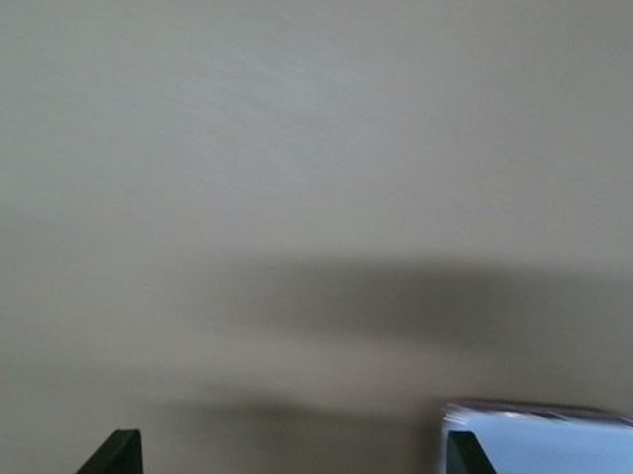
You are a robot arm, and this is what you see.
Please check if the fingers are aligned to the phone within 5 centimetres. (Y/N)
N
